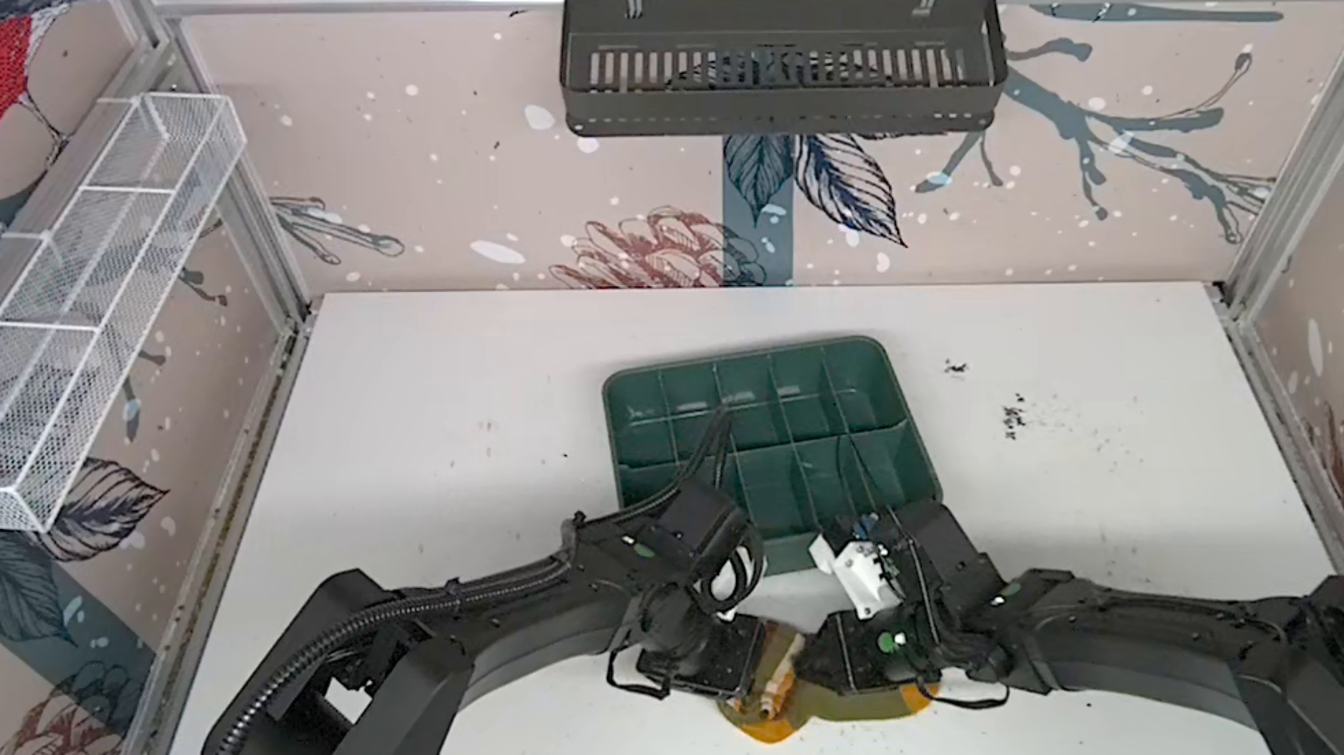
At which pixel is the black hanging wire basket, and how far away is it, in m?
(632, 62), 0.952 m
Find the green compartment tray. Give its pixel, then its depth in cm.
(817, 433), 110.4 cm
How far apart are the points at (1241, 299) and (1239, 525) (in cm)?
36.0
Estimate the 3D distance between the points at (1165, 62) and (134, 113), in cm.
100.8
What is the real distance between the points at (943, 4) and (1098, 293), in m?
0.484
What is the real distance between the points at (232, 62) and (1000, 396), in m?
0.894
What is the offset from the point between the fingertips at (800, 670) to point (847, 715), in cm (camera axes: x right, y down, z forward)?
4.1, 3.8, -0.8
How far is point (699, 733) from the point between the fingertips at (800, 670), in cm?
10.6
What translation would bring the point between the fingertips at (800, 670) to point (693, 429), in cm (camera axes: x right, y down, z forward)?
-10.1, -20.5, 21.7
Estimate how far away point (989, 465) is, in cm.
107.6
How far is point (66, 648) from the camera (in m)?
0.863
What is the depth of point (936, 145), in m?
1.121
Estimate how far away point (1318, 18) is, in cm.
98.6
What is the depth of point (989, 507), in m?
1.045
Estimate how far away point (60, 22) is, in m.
0.862
